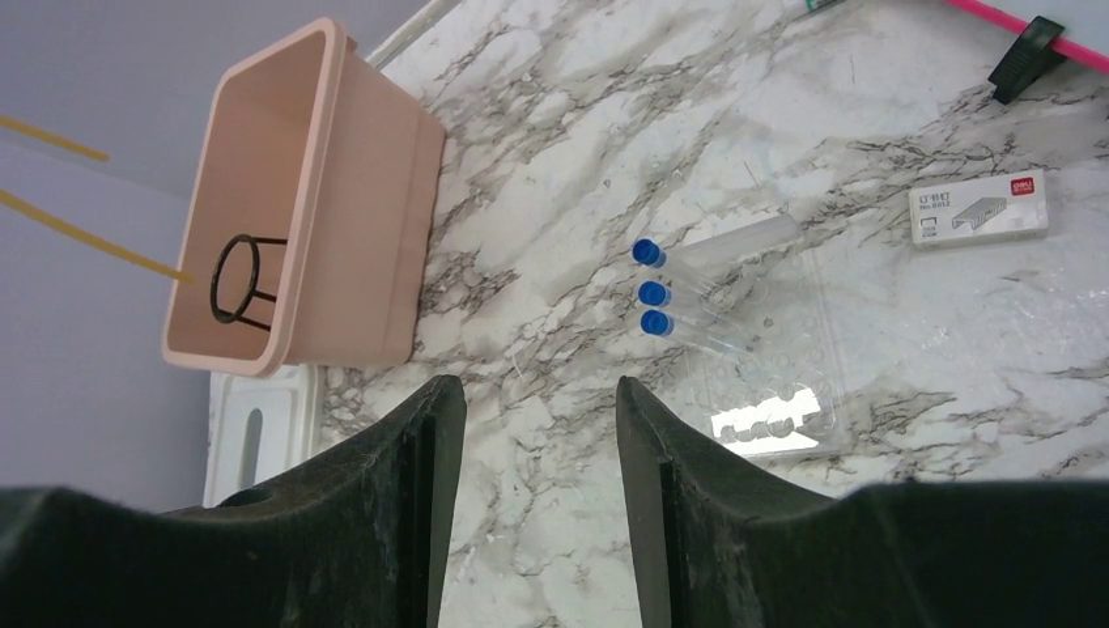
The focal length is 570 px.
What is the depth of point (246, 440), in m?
0.655
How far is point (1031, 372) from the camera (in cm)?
26.9
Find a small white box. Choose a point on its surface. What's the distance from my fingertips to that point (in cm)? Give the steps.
Where the fingertips would meet: pixel (537, 390), depth: about 14.9 cm
Small white box: pixel (984, 209), depth: about 27.8 cm
Ahead = object depth - fingertip depth = 27.8 - 14.9 = 12.9 cm
Right of the fingertips: about 21.6 cm
Down from the fingertips: about -7.2 cm
Straight-line distance = sqrt(ahead^2 + right^2 + down^2) = sqrt(12.9^2 + 21.6^2 + (-7.2)^2) = 26.2 cm
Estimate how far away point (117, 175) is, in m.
0.810
